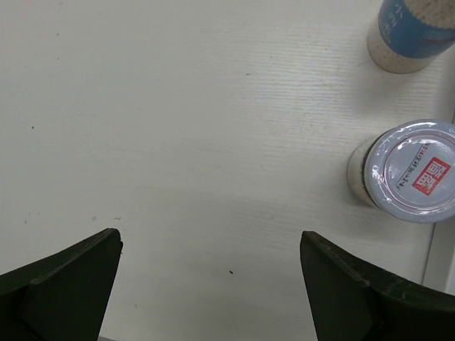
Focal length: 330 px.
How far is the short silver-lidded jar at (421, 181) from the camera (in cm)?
19.4
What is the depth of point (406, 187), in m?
0.190
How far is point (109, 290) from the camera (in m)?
0.139
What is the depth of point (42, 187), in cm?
36.8
